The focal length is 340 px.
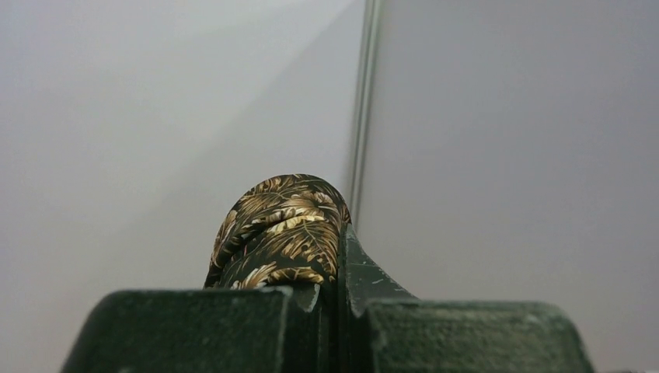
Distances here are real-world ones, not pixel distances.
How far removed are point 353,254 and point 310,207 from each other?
0.083 feet

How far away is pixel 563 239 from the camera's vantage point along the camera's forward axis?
667 mm

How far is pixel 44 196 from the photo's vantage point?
1.346 feet

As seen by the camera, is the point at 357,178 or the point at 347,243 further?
the point at 357,178

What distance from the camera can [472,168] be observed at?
757mm

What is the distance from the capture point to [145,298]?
35 millimetres

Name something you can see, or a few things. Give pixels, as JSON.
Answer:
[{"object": "tie", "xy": [283, 229]}]

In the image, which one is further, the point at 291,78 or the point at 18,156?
the point at 291,78

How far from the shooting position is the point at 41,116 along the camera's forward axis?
39.7 centimetres

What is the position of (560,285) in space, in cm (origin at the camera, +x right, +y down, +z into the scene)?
(45.9, 20.1, 67.5)

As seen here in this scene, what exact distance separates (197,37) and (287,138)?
26.6 cm

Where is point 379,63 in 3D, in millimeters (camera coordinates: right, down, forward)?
(116, -320, 870)

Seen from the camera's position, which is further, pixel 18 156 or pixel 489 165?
pixel 489 165

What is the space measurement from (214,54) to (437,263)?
0.66m

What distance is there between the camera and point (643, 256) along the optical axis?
59.8 centimetres

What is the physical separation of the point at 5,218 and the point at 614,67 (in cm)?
93.7

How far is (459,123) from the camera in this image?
764 mm

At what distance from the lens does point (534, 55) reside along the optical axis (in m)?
0.67
